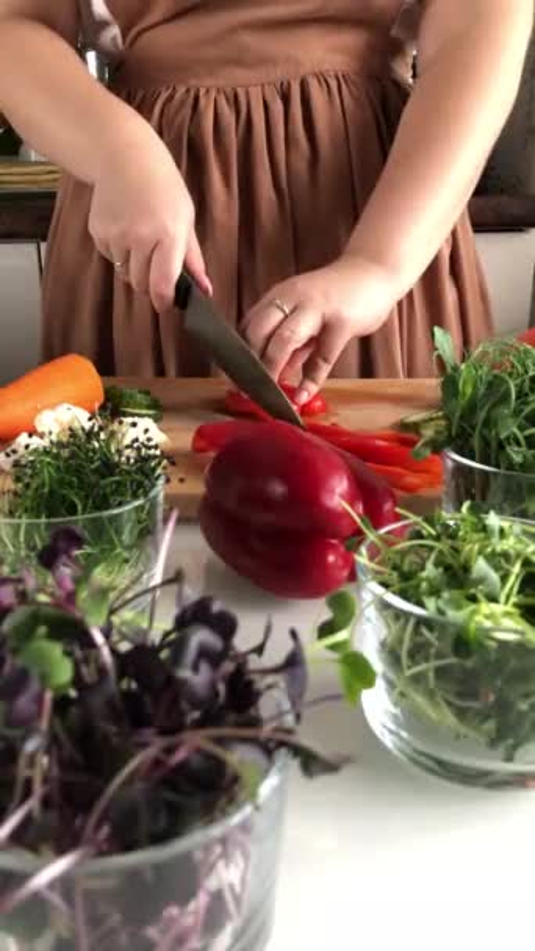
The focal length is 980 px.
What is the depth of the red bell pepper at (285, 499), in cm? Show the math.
Endpoints: (208, 468), (355, 564)
True span ≈ 11.0 cm
Span in the image = √((355 − 208)² + (564 − 468)²) = 176 px
Distance from the camera = focal length × true span / span in the image = 980 × 11.0 / 176 = 61.2 cm
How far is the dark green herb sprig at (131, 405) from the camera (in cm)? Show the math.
Endpoints: (104, 399), (161, 409)
True span ≈ 5.3 cm
Span in the image = √((161 − 104)² + (409 − 399)²) = 58 px
Distance from the camera = focal length × true span / span in the image = 980 × 5.3 / 58 = 89.6 cm
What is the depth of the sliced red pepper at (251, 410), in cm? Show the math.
Endpoints: (224, 402), (327, 409)
True span ≈ 9.8 cm
Span in the image = √((327 − 224)² + (409 − 402)²) = 103 px
Distance from the camera = focal length × true span / span in the image = 980 × 9.8 / 103 = 93.2 cm
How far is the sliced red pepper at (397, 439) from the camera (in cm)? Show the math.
Endpoints: (370, 432), (416, 443)
True span ≈ 4.0 cm
Span in the image = √((416 − 370)² + (443 − 432)²) = 47 px
Distance from the camera = focal length × true span / span in the image = 980 × 4.0 / 47 = 83.4 cm
